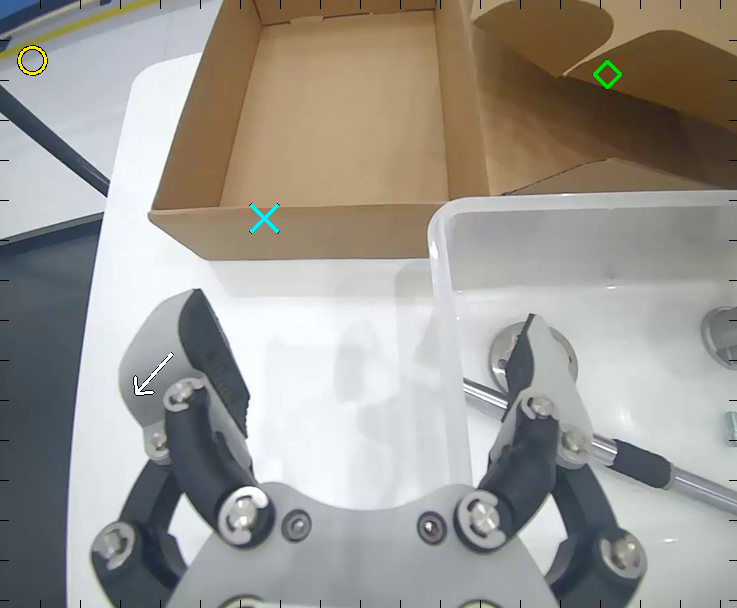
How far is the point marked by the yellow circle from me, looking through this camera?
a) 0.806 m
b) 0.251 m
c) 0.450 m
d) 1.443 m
d
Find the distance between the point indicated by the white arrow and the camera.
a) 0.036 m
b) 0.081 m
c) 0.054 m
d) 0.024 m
b
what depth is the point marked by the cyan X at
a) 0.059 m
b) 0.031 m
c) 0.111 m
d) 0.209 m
d
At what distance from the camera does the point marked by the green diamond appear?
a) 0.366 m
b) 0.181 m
b
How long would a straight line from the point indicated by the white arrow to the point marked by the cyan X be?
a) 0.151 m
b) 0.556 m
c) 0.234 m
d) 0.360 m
a
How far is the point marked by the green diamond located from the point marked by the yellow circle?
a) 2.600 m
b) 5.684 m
a
